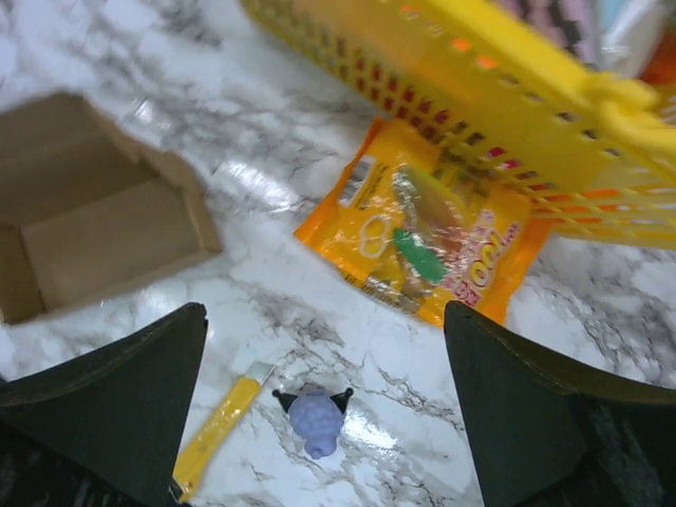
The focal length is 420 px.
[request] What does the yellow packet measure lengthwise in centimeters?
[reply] 17.5 centimetres.
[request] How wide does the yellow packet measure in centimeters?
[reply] 12.4 centimetres.
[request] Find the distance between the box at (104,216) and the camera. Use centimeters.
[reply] 39.5 centimetres.
